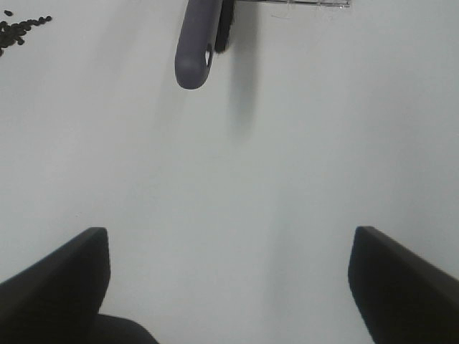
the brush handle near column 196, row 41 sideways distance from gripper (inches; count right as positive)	-0.9
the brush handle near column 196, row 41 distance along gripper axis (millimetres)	201
